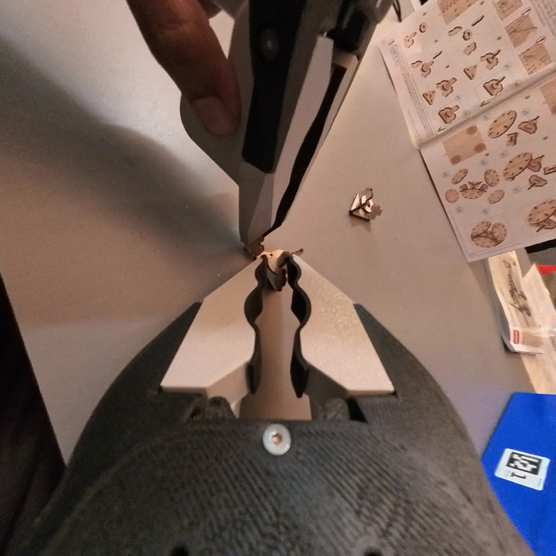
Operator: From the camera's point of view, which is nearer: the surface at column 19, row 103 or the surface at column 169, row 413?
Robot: the surface at column 169, row 413
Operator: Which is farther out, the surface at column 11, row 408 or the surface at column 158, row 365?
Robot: the surface at column 11, row 408
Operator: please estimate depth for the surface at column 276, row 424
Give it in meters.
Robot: ~0.052 m
